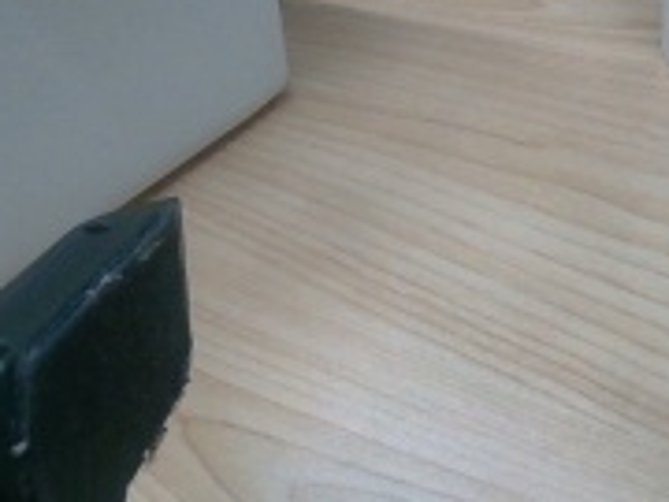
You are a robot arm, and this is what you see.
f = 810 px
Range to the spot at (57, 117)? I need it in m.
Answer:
Approx. 0.206 m
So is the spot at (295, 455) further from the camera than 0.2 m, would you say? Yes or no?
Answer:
No
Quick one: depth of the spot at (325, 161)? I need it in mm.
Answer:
Approx. 247 mm
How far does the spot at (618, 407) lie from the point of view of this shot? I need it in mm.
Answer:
Approx. 162 mm
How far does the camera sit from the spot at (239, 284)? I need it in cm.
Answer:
Approx. 20.9 cm
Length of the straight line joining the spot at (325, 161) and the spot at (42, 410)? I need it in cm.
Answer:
Approx. 18.3 cm
